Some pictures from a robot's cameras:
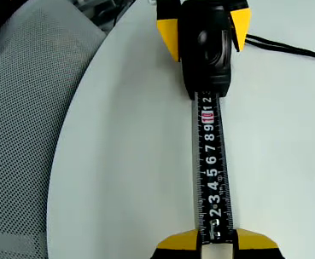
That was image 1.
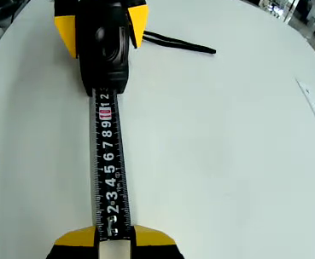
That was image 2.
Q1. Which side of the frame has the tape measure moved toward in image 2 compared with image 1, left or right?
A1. left

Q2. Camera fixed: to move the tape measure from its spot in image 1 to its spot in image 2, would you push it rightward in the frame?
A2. no

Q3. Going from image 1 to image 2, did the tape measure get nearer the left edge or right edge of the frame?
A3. left edge

